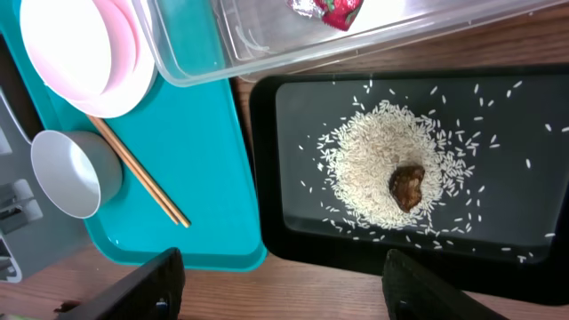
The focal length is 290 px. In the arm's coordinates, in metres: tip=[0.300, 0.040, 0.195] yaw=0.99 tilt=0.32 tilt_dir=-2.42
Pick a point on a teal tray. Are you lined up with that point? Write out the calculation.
Teal tray: pixel (179, 132)
Where the gripper would land: (348, 127)
Error right in the picture ≈ -0.200 m
Error up in the picture ≈ -0.022 m
Picture right, in the arm's axes = (cos(yaw), sin(yaw)) = (cos(0.99), sin(0.99)) = (0.549, 0.836)
Picture up, in the arm's axes = (-sin(yaw), cos(yaw)) = (-0.836, 0.549)
Move = error right * picture right + error up * picture up = -0.200 * (0.549, 0.836) + (-0.022) * (-0.836, 0.549) = (-0.091, -0.179) m
New position = tip + move = (0.300, 0.040) + (-0.091, -0.179) = (0.209, -0.139) m
Length of the move = sqrt((-0.091)^2 + (-0.179)^2) = 0.201 m
Lined up (within 0.02 m)? 0.201 >= 0.02, so no
